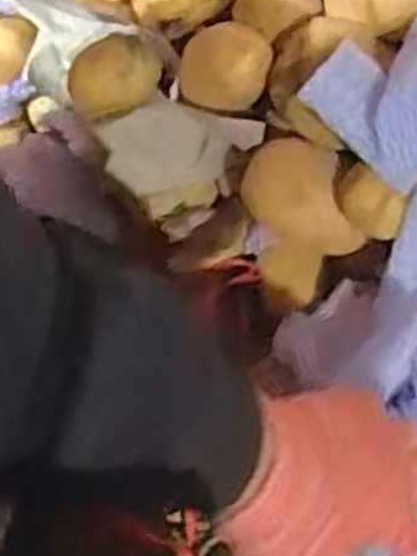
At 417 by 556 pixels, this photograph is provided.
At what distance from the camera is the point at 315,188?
2.019ft

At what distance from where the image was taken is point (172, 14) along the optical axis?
66.2 centimetres

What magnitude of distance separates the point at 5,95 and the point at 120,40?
0.358 ft

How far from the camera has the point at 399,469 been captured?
481 mm

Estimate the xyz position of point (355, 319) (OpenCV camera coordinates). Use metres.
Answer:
(0.098, 0.027, 0.614)

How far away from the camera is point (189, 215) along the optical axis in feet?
2.281

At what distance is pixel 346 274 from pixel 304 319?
4.3cm

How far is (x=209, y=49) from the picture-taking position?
0.646 m

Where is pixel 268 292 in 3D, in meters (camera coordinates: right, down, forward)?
(0.043, 0.010, 0.669)

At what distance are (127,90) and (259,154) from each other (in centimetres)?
10.8

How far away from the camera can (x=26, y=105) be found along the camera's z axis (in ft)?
2.355

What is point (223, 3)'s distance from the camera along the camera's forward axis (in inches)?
26.34

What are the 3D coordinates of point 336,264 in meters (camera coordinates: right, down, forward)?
(0.090, -0.010, 0.647)

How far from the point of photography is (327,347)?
618 millimetres

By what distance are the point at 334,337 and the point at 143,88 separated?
223 millimetres

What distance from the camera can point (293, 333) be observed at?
2.085 feet
